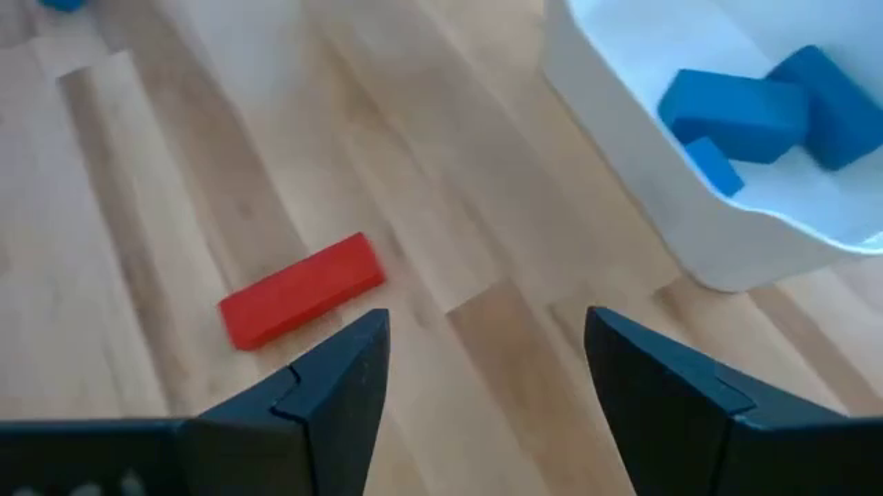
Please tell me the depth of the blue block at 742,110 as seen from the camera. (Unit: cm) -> Somewhere near 22.1 centimeters.
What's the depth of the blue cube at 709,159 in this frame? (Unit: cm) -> That's 21.3 centimeters.
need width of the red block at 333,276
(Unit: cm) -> About 2.7 centimeters, judging by the image.
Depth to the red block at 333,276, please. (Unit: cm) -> The camera is 21.3 centimeters from the red block at 333,276.
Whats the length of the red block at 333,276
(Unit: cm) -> 7.5 centimeters.
